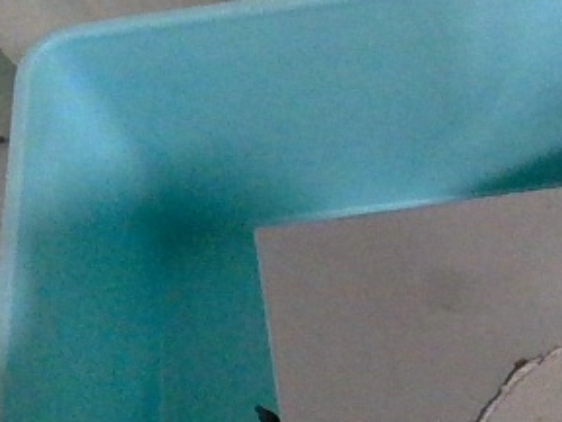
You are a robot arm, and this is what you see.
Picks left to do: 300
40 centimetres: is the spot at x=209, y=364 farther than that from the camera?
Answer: No.
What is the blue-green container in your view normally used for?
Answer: Holding or storing things
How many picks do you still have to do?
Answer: I still have 300 picks to do.
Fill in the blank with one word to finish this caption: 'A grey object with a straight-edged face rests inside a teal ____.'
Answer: Tub
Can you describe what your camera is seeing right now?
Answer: I'm looking down into a blue-green tub with a rounded corner and smooth sides. A flat-faced, greyish block-like object fills the lower right, with part of a rough curved edge on its face. A small dark tip shows at the bottom, and the picture is rather grainy.
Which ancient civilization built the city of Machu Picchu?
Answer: Machu Picchu was built by the Inca.
